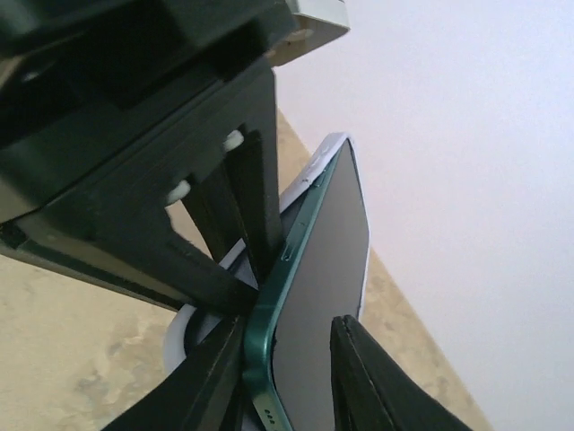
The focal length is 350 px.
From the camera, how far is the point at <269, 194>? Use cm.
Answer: 10.2 cm
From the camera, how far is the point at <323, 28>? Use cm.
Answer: 12.0 cm
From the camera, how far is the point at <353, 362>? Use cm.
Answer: 6.6 cm
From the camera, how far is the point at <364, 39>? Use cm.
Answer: 49.2 cm
